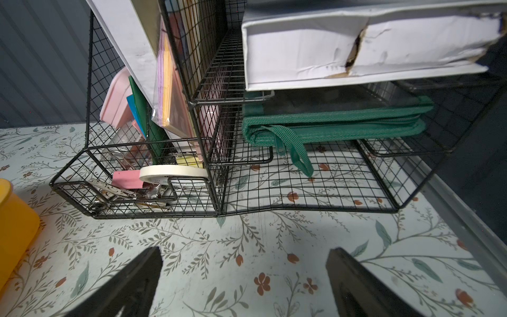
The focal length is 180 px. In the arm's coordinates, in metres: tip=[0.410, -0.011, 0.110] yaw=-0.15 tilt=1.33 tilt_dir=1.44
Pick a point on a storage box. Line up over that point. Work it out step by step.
Storage box: pixel (312, 43)
Going straight down, the gripper lands at: (256, 308)
Error right in the image ≈ 0.051 m
Error up in the image ≈ 0.103 m
Image right, in the arm's axes = (cos(yaw), sin(yaw)) = (cos(-0.15), sin(-0.15)) = (0.989, -0.149)
Image up, in the arm's axes = (-sin(yaw), cos(yaw)) = (0.149, 0.989)
Move = error right × image right + error up × image up = 0.051 × (0.989, -0.149) + 0.103 × (0.149, 0.989) = (0.066, 0.094) m
New position = tip + move = (0.410, -0.011) + (0.066, 0.094) = (0.476, 0.083) m
Distance to move = √(0.066² + 0.094²) = 0.115 m
Lined up before moving (within 0.02 m)? 0.115 ≥ 0.02, so no
